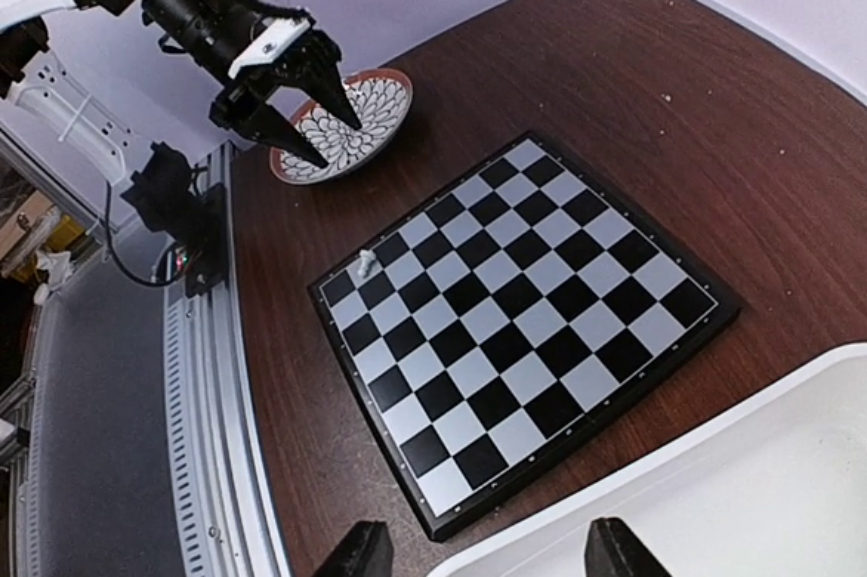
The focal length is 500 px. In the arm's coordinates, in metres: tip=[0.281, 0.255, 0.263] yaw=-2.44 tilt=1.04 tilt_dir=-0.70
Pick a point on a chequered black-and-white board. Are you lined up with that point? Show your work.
Chequered black-and-white board: pixel (524, 306)
Going straight down, the gripper lands at: (596, 566)
Error right in the image ~ -0.037 m
Error up in the image ~ 0.198 m
Image right, in the arm's axes = (cos(yaw), sin(yaw)) = (cos(-2.44), sin(-2.44)) = (-0.764, -0.645)
Image up, in the arm's axes = (-sin(yaw), cos(yaw)) = (0.645, -0.764)
Move = error right * image right + error up * image up = -0.037 * (-0.764, -0.645) + 0.198 * (0.645, -0.764) = (0.156, -0.127) m
Goal = tip + move = (0.281, 0.255) + (0.156, -0.127) = (0.437, 0.128) m
Distance to move = sqrt(0.156**2 + (-0.127)**2) = 0.201 m
Lined up (within 0.02 m)? 0.201 >= 0.02, so no
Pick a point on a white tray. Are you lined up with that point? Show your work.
White tray: pixel (764, 509)
Going straight down, the gripper lands at: (596, 566)
Error right in the image ~ 0.117 m
Error up in the image ~ 0.020 m
Image right, in the arm's axes = (cos(yaw), sin(yaw)) = (cos(-2.44), sin(-2.44)) = (-0.764, -0.645)
Image up, in the arm's axes = (-sin(yaw), cos(yaw)) = (0.645, -0.764)
Move = error right * image right + error up * image up = 0.117 * (-0.764, -0.645) + 0.020 * (0.645, -0.764) = (-0.076, -0.091) m
Goal = tip + move = (0.281, 0.255) + (-0.076, -0.091) = (0.205, 0.164) m
Distance to move = sqrt((-0.076)**2 + (-0.091)**2) = 0.119 m
Lined up (within 0.02 m)? 0.119 >= 0.02, so no
